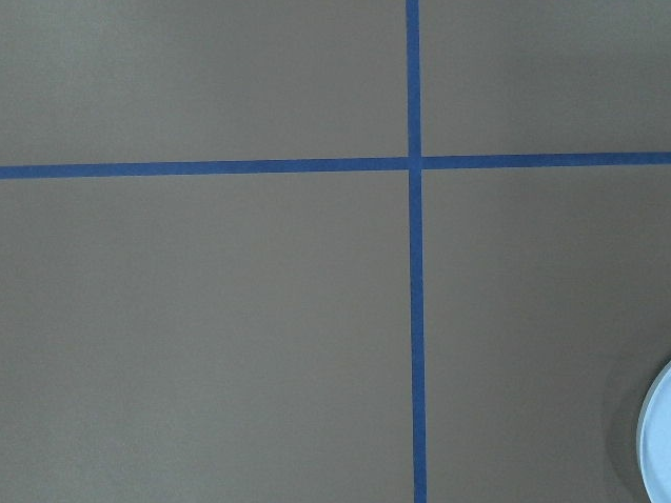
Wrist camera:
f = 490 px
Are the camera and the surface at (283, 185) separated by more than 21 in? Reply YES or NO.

NO

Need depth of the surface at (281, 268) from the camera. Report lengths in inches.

15.3 in

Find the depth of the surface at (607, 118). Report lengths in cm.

38.0 cm

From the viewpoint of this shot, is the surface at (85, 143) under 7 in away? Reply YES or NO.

NO

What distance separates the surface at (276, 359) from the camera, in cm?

39.0 cm

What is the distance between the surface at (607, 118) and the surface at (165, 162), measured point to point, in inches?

13.7 in

